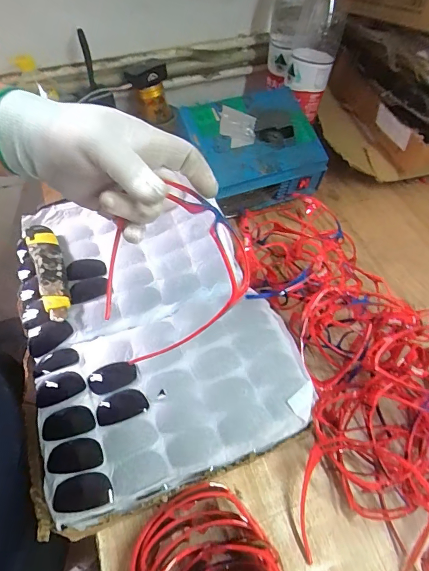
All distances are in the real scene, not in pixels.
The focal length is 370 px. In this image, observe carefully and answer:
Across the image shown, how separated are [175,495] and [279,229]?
1.408 ft

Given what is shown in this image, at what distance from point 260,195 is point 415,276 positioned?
1.001 feet

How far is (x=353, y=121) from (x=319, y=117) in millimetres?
73

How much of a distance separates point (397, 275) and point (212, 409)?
438 mm

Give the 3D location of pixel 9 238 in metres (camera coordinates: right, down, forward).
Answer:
(-0.563, -0.129, 1.013)

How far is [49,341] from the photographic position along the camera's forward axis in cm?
49.1

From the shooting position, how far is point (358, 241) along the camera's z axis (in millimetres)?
684

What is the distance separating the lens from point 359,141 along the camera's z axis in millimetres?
760

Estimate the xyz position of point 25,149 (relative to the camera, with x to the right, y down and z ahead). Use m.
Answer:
(-0.142, -0.102, 0.277)

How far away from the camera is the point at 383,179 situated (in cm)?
74.2

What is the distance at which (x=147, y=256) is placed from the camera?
1.694ft

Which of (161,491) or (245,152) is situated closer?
(161,491)

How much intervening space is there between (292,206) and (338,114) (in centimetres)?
25.7

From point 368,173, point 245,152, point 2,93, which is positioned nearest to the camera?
point 2,93

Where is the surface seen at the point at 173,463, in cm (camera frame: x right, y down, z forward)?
(-4.1, 17.9, 37.2)

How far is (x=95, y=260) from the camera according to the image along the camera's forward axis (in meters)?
0.516

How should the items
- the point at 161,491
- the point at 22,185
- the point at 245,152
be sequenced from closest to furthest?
the point at 161,491, the point at 245,152, the point at 22,185

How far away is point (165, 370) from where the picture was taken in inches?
16.51

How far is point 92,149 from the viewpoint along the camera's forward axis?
24.8 centimetres

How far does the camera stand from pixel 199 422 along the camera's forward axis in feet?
1.296

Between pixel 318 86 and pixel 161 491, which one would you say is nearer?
pixel 161 491

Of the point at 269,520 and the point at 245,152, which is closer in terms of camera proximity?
the point at 269,520

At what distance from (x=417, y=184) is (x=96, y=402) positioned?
29.10 inches
